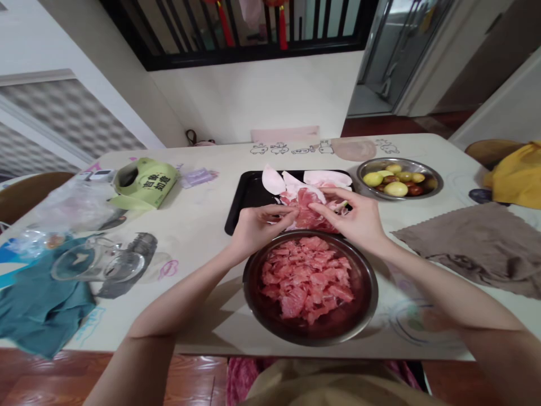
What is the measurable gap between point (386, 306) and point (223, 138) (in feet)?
4.37

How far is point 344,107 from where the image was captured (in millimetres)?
981

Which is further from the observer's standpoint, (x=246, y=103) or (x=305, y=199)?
(x=246, y=103)

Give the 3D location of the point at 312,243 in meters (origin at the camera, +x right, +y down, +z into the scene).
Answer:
(0.083, 0.106, 0.350)

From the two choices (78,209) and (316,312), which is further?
(78,209)

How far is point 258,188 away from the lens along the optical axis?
21.22 inches

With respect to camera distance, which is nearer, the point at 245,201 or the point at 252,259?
the point at 252,259

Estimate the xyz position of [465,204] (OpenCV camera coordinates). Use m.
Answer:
(0.505, 0.004, 0.438)

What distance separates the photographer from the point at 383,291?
329 millimetres

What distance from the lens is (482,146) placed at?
1.850ft

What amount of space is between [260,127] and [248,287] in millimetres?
1166

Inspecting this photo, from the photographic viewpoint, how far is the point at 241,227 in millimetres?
267

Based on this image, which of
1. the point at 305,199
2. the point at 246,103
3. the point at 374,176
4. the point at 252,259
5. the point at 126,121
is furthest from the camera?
the point at 246,103

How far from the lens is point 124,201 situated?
0.50m

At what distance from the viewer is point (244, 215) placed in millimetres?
265

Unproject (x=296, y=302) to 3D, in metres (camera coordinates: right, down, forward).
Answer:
(0.044, 0.215, 0.288)

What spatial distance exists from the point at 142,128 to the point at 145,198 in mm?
607

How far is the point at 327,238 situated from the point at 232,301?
0.24m

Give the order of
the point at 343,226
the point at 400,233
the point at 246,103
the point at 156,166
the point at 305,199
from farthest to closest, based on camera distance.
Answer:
the point at 246,103 → the point at 156,166 → the point at 400,233 → the point at 305,199 → the point at 343,226

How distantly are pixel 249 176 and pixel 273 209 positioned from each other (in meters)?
0.30

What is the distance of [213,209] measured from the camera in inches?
20.49

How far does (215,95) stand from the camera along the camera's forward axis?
3.094 feet

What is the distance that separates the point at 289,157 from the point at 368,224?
0.49m
